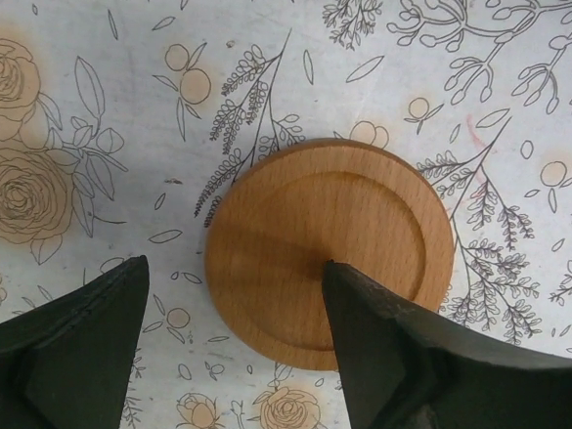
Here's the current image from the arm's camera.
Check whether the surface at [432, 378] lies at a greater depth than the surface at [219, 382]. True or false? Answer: false
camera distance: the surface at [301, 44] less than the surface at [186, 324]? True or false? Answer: true
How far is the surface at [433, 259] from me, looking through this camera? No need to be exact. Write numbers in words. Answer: one hundred fifty-seven millimetres
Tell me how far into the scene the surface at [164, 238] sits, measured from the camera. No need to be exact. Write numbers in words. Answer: one hundred fifty-five millimetres
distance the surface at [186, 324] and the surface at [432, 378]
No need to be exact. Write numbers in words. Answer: one hundred sixteen millimetres
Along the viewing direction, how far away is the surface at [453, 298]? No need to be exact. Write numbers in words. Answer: one hundred seventy millimetres
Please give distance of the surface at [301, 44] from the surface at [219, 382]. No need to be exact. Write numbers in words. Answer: one hundred thirty-six millimetres
